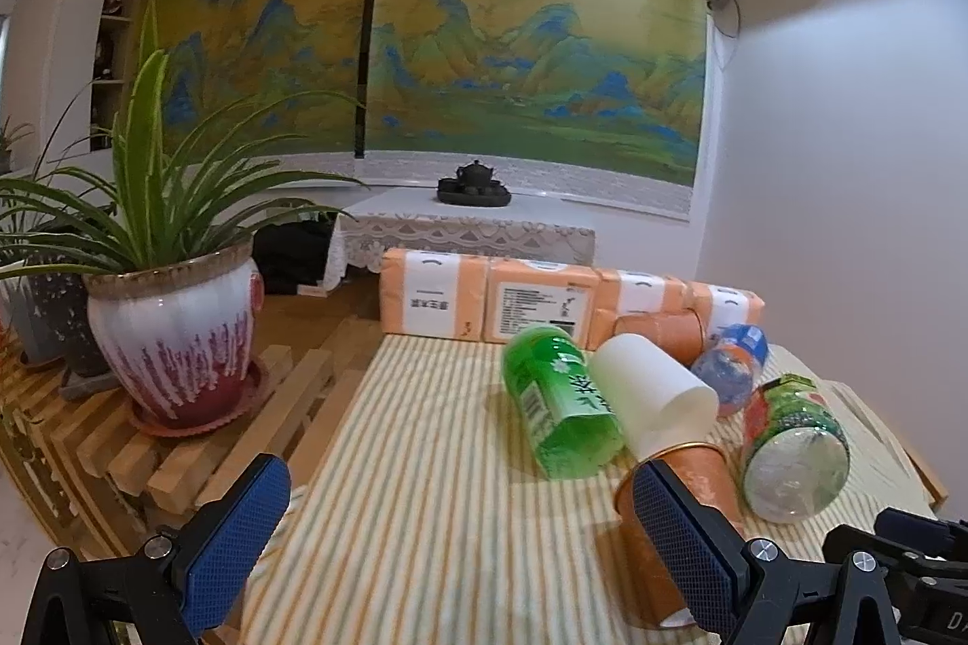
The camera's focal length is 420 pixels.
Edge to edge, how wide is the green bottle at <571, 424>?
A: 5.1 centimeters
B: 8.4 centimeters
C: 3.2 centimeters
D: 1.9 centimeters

A

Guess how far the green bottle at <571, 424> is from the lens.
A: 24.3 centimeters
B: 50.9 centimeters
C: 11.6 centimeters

A

